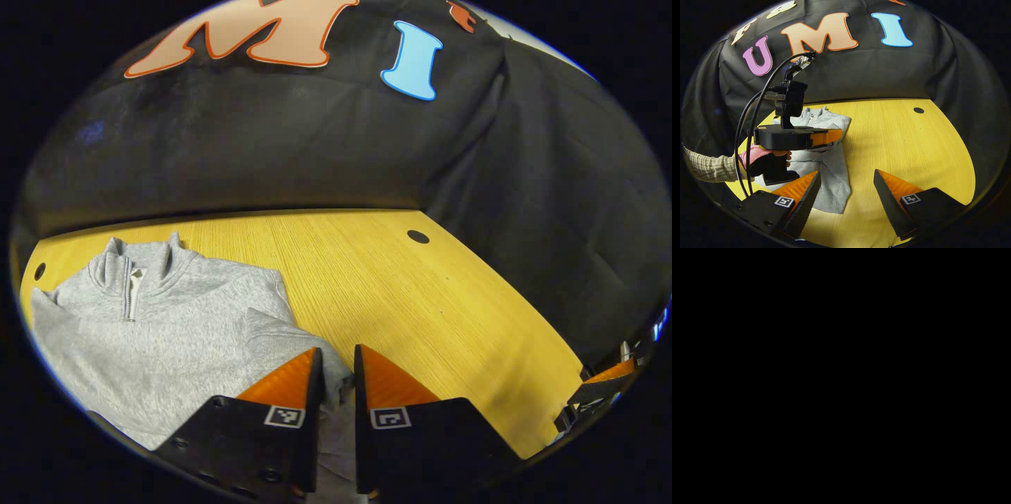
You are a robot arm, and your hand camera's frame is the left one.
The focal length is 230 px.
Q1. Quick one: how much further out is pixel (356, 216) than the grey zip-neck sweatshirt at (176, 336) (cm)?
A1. 28.4 cm.

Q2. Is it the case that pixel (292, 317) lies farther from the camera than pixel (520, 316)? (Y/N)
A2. N.

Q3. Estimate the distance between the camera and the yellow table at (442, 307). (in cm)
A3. 28.6 cm.

